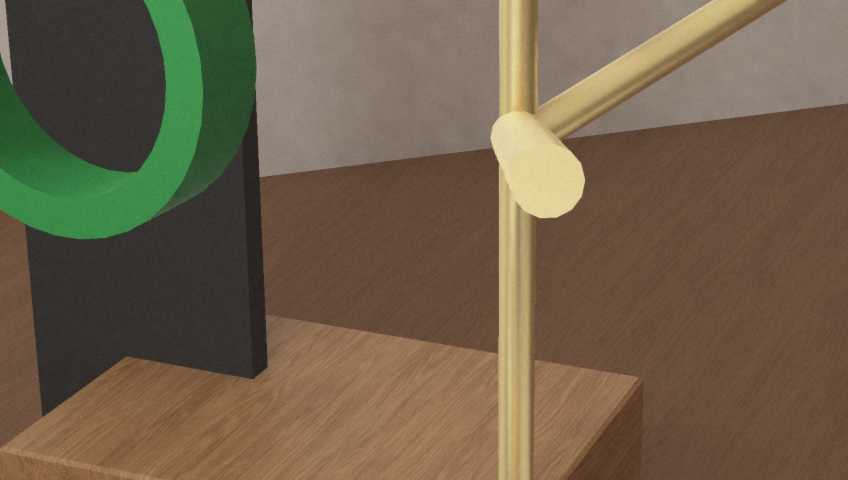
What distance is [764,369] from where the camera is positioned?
2.648 meters

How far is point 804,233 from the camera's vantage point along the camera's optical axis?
3.122 meters

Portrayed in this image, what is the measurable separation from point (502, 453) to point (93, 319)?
65.63 inches

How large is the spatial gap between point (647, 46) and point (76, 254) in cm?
167.6

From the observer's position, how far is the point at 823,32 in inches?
145.49

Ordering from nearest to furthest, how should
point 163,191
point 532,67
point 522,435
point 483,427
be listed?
point 532,67 → point 522,435 → point 163,191 → point 483,427

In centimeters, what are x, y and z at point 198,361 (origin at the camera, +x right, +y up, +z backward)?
(-23.6, -12.7, -205.8)

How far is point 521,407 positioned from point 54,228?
0.144 metres

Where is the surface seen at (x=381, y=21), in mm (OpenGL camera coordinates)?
(-73, 376, -3384)

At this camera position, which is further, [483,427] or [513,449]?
[483,427]

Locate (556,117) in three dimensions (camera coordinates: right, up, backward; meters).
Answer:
(0.030, 0.028, -0.444)

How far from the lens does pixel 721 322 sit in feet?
9.176

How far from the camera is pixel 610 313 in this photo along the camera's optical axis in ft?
9.290

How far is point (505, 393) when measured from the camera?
1.524 feet

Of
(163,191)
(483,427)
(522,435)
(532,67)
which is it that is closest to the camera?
(532,67)

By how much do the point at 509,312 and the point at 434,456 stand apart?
142.8cm

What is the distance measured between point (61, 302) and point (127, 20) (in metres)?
0.337

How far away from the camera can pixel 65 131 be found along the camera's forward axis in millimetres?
2027

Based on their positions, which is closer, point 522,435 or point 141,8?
point 522,435

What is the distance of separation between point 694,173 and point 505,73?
2996mm

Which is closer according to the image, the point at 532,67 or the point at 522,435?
the point at 532,67

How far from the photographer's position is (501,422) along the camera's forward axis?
46.8 centimetres

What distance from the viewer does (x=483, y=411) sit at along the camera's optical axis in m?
1.961
